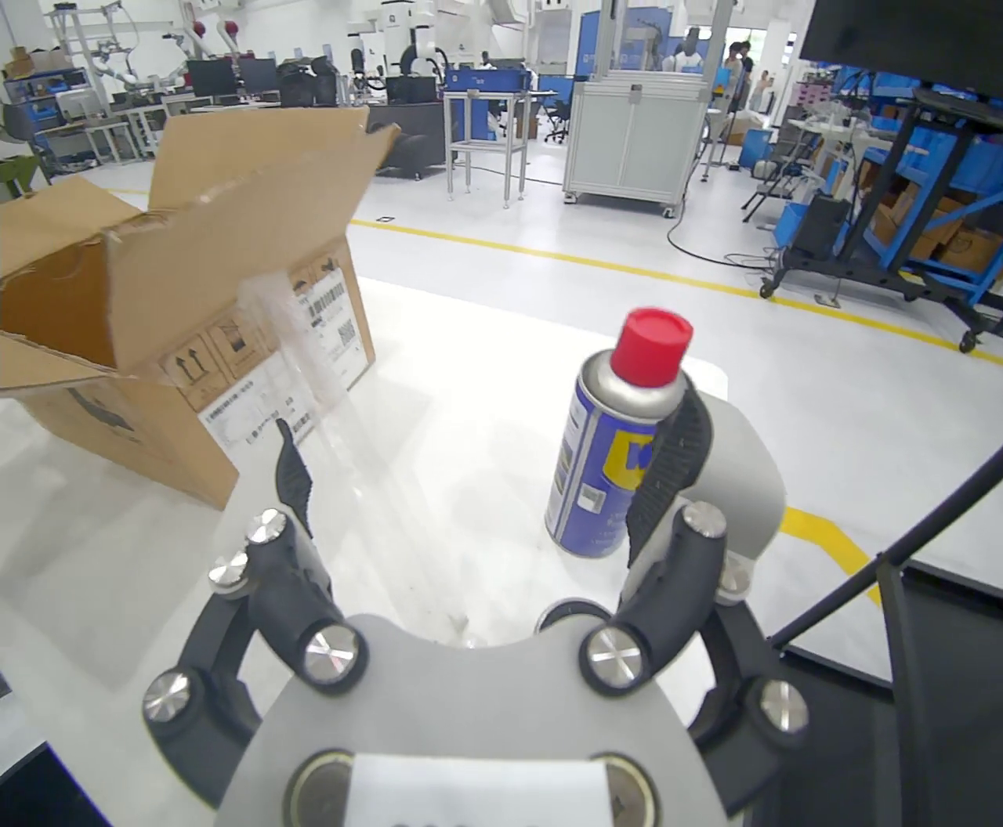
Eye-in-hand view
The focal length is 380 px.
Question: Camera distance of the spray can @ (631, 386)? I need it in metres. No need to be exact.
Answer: 0.19 metres

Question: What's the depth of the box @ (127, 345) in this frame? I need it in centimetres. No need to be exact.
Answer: 20 centimetres

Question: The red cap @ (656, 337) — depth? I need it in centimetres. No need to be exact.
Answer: 17 centimetres

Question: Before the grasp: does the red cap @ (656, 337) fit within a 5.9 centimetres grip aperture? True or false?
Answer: true

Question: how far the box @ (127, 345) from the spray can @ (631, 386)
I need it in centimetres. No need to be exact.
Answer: 28 centimetres

